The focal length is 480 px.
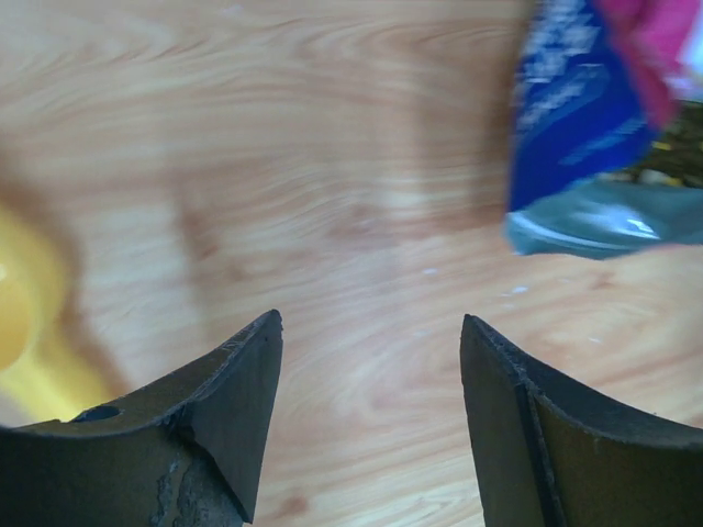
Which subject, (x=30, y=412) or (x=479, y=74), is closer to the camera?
(x=30, y=412)

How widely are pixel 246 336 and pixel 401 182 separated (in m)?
0.19

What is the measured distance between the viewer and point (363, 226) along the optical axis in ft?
0.93

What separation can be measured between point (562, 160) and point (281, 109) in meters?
0.15

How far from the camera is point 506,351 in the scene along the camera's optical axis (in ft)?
0.37

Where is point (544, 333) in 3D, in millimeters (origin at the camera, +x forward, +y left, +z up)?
(329, -137, -49)

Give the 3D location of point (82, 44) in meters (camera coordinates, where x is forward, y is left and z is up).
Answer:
(0.236, 0.130, 0.106)

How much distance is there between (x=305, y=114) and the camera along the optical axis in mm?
270

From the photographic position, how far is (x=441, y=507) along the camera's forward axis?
311 mm

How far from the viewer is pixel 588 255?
0.27 meters

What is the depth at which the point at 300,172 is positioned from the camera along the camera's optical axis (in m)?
0.27

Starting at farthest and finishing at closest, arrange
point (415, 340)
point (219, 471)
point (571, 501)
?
point (415, 340)
point (219, 471)
point (571, 501)

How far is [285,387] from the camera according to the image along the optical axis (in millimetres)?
275

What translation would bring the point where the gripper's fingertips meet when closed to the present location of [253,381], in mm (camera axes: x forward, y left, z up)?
(-36, 29, -9)

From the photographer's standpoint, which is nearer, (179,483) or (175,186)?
(179,483)

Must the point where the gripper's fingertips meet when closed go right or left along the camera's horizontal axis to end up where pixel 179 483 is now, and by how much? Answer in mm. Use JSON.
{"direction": "left", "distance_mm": 32}

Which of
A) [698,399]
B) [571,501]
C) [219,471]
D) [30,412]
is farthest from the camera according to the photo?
[698,399]

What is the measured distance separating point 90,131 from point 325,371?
6.96 inches

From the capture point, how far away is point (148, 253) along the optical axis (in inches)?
9.84

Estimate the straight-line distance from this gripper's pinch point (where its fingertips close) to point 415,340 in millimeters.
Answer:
156

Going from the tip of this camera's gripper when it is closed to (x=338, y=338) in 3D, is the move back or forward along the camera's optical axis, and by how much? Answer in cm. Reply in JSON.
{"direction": "forward", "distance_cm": 13.4}

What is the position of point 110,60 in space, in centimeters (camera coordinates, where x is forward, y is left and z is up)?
(24.0, 11.9, 10.0)

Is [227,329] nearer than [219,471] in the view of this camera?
No

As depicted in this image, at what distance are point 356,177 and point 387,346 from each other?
104 millimetres

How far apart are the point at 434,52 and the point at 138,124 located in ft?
0.58

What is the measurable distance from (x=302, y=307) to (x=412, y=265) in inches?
2.88

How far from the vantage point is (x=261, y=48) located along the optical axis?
0.26 m
